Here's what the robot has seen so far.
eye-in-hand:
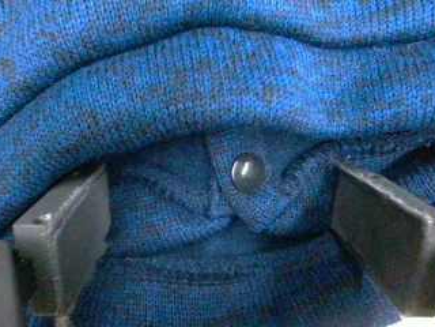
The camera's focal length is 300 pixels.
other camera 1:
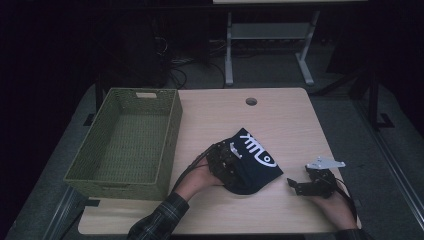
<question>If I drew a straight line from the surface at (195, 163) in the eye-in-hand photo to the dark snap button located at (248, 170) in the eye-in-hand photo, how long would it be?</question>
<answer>0.6 inches.</answer>
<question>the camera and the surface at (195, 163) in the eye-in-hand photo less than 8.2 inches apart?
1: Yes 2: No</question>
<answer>1</answer>
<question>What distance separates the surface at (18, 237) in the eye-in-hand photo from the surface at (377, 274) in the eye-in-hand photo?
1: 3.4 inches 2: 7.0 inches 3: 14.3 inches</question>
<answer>1</answer>
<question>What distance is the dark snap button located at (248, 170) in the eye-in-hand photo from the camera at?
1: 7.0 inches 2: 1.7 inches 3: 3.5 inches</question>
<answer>3</answer>
